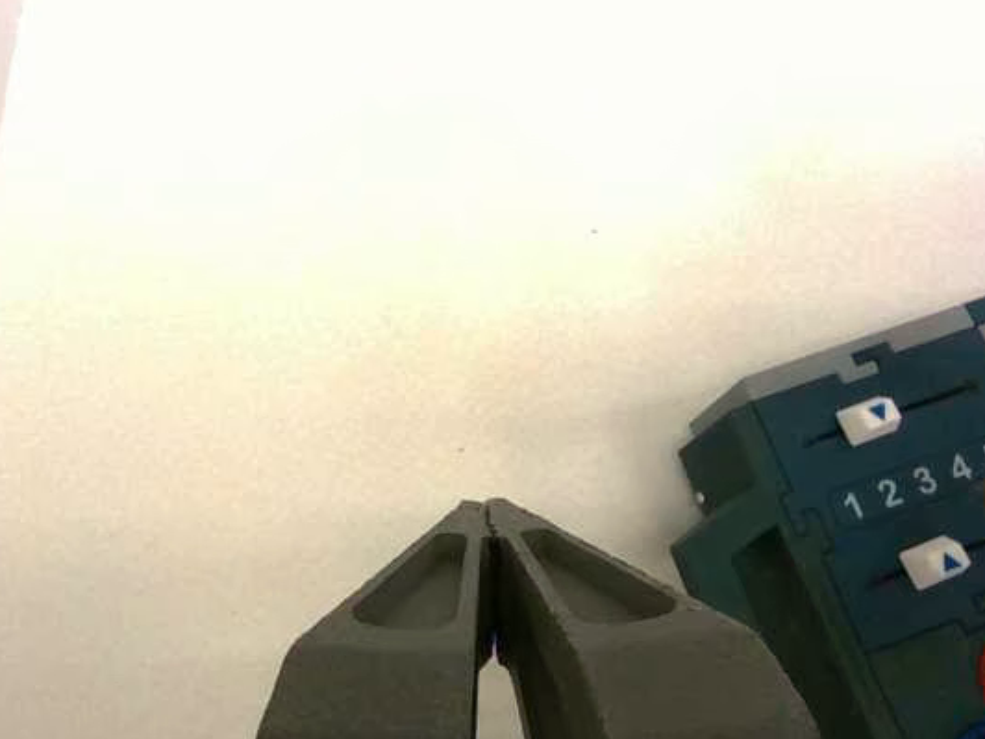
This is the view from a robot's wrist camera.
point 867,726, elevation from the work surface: 8.7 centimeters
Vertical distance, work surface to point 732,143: 0.0 centimeters
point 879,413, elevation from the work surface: 10.2 centimeters
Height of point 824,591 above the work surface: 8.8 centimeters
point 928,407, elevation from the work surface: 8.8 centimeters
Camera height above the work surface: 39.5 centimeters
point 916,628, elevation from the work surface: 8.8 centimeters
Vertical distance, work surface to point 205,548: 0.0 centimeters
